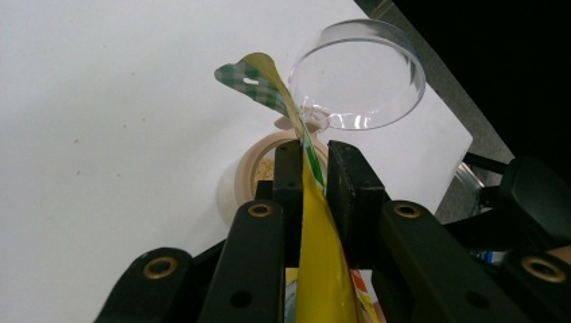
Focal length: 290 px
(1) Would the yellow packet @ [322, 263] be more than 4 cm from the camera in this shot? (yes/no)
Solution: yes
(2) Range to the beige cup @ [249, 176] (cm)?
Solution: 19.6 cm
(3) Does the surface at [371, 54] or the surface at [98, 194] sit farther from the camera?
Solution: the surface at [98, 194]
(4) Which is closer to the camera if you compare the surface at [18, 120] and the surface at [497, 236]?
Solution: the surface at [18, 120]
